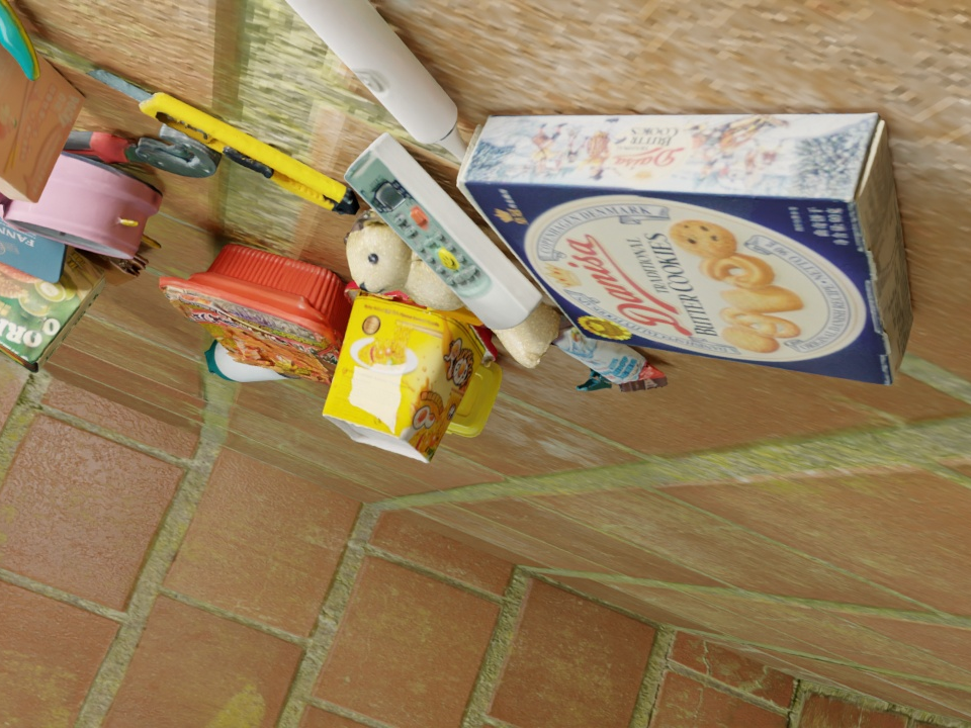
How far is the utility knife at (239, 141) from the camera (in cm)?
59.1
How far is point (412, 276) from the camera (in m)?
0.582
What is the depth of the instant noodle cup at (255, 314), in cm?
83.0
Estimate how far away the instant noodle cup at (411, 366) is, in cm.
74.9
